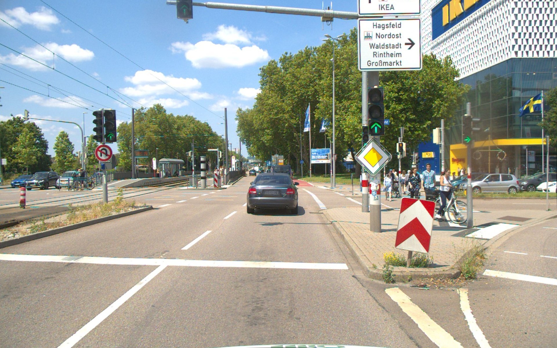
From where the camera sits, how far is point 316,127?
7820cm

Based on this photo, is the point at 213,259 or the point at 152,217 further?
the point at 152,217

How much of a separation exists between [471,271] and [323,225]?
6.85 meters

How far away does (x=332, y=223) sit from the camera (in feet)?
45.7

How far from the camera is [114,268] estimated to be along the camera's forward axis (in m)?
7.37

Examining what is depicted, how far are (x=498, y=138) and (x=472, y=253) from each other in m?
58.7

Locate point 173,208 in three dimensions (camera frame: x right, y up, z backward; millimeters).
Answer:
(-4377, -1420, -18638)

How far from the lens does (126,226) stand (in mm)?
12522

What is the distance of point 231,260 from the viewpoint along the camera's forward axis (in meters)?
8.18

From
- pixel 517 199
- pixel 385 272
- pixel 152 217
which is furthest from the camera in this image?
pixel 517 199

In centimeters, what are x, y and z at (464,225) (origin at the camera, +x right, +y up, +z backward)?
(554, -157, -1429)

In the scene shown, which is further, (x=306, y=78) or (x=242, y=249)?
(x=306, y=78)

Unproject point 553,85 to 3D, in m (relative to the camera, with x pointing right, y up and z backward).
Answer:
(27.04, 8.14, -46.90)

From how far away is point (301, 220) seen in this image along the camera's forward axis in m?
14.7

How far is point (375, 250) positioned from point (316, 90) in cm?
6470

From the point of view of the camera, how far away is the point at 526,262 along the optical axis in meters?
8.41

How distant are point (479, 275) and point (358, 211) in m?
11.1

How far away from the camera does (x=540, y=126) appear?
164ft

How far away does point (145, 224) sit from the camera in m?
13.2

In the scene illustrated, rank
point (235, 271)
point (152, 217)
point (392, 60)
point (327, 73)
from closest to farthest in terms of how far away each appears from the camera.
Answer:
1. point (235, 271)
2. point (392, 60)
3. point (152, 217)
4. point (327, 73)

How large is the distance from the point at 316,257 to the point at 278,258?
0.70 m

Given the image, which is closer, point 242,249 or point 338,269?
point 338,269

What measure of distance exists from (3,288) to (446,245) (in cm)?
782
